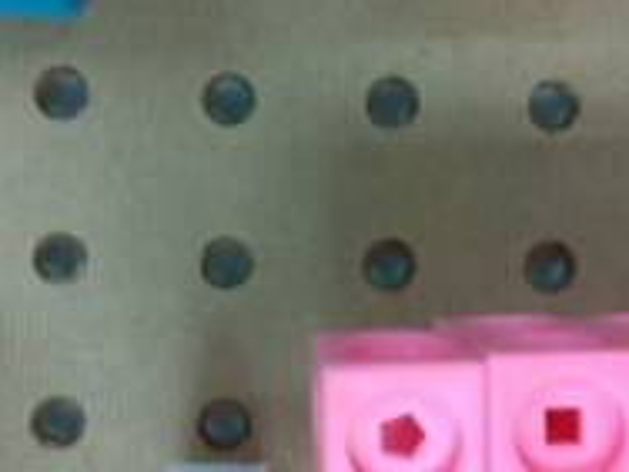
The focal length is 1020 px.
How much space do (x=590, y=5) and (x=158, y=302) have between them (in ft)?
0.27

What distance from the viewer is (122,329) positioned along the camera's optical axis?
0.16 m

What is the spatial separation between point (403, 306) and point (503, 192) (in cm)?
2.4

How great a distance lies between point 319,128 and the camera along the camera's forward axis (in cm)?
15.8

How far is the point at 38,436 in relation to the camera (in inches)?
6.23

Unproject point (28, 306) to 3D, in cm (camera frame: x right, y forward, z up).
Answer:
(-4.4, 15.7, -1.1)

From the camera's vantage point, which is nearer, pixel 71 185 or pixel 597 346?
pixel 597 346

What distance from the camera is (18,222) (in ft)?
0.51

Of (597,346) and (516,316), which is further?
(516,316)

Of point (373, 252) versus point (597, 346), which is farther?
point (373, 252)

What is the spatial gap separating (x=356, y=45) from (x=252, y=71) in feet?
0.05

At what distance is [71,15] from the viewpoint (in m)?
0.15

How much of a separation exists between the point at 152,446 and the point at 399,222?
0.05 metres

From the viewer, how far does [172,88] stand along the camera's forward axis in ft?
0.52

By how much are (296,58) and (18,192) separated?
0.154 feet

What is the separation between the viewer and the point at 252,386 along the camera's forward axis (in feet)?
0.52

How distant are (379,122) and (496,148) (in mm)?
19

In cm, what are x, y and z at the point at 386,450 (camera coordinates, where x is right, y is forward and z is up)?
(0.9, 12.3, -2.6)

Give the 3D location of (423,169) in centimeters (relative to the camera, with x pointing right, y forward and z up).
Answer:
(1.7, 15.9, 1.0)

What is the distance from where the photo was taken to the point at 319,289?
0.16m

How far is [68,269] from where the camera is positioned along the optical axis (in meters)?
0.16
